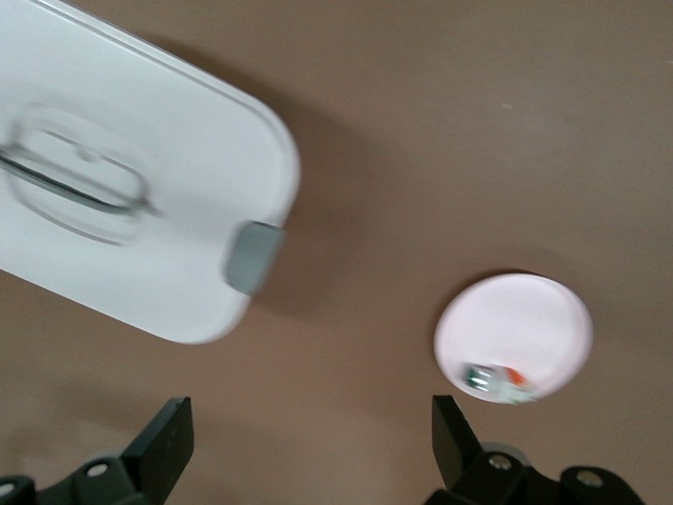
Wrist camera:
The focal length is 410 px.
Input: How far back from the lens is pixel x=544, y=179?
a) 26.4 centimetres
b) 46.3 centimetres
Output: b
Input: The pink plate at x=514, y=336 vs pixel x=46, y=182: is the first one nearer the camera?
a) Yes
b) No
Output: b
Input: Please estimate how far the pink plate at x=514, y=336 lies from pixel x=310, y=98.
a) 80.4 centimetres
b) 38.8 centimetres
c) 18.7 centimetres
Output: b
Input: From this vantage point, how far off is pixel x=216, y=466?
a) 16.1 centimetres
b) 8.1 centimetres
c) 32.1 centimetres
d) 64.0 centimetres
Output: d
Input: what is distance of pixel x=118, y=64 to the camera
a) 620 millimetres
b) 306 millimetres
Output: b
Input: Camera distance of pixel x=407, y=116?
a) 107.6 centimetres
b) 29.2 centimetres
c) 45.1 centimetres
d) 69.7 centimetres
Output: c
